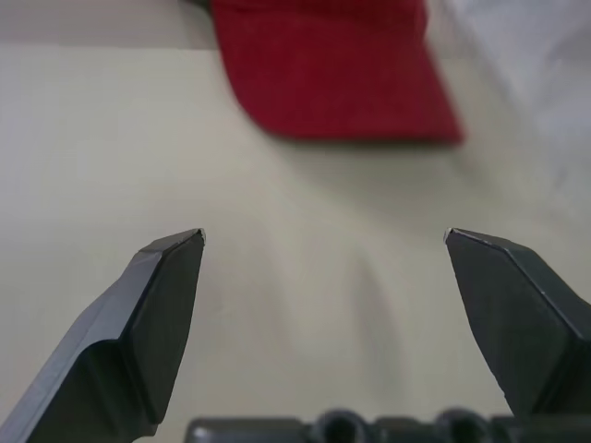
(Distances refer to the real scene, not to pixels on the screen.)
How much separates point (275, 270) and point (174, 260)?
0.085 m

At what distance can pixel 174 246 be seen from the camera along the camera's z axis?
0.274ft

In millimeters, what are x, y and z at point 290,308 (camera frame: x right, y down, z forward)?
(-2, 36, 153)

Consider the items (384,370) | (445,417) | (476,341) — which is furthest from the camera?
(384,370)

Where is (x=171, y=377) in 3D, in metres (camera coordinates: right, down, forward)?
(-0.026, 0.032, 0.075)

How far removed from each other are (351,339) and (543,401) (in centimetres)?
9.3

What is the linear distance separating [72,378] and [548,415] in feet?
0.262

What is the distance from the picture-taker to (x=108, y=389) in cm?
6.1

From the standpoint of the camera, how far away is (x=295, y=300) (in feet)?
0.512

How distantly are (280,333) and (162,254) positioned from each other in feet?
0.263

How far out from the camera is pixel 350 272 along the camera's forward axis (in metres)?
0.171

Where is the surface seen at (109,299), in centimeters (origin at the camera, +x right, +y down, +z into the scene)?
(-3.4, 1.4, 6.6)

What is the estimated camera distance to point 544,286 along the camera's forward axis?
6.7 centimetres

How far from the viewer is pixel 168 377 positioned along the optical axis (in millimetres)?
74

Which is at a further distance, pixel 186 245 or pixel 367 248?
pixel 367 248

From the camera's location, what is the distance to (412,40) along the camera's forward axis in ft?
0.889

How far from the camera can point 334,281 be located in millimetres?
167

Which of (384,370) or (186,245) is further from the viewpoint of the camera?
(384,370)

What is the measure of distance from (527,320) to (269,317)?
9.8 cm

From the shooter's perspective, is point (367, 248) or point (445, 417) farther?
point (367, 248)

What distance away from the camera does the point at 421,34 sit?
0.920 ft

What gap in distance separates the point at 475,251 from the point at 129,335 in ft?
0.255

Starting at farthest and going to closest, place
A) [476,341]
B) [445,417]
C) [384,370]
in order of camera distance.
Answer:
[384,370], [476,341], [445,417]
